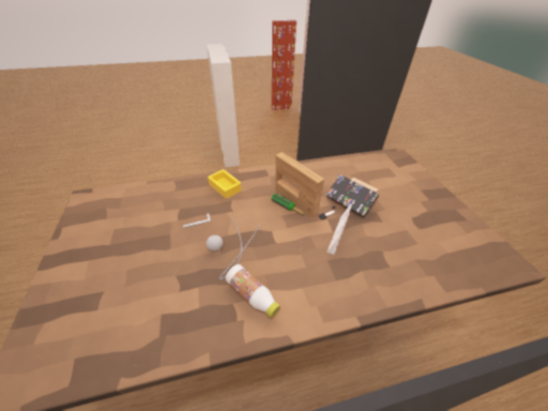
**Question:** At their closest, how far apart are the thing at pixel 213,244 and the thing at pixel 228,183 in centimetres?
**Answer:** 16.9

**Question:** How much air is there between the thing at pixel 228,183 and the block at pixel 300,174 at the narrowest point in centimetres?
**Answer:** 10.7

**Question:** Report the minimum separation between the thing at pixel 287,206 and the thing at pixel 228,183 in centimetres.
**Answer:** 10.6

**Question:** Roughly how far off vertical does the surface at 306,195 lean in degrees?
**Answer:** 0

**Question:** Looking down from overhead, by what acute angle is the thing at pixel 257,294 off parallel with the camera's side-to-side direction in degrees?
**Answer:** 43

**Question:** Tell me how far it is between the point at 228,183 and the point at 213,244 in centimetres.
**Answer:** 27.2

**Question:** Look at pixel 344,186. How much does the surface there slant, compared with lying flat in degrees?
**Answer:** 35

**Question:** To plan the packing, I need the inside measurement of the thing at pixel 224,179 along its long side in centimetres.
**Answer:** 8.1

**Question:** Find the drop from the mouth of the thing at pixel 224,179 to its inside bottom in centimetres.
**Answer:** 2.5

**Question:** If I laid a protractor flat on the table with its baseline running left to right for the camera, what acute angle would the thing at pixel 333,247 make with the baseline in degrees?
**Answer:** 65

